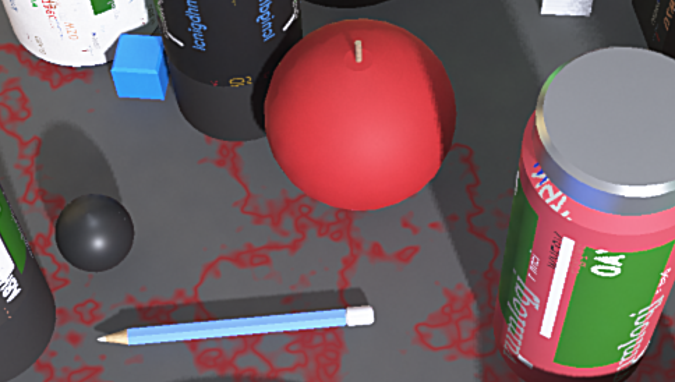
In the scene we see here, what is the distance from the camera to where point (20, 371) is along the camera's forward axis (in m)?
0.50

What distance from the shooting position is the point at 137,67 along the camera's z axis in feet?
1.84

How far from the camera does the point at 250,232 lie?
538 mm

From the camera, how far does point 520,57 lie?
0.58 meters

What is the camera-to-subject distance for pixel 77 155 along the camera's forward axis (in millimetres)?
563

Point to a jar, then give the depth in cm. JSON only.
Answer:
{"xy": [603, 216], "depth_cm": 38.3}

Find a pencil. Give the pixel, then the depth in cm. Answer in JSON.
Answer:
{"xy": [243, 325], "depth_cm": 50.7}

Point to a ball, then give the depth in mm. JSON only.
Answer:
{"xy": [94, 233], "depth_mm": 505}

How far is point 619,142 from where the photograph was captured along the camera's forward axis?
37.8cm

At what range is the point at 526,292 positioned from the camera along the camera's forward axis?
44.1cm
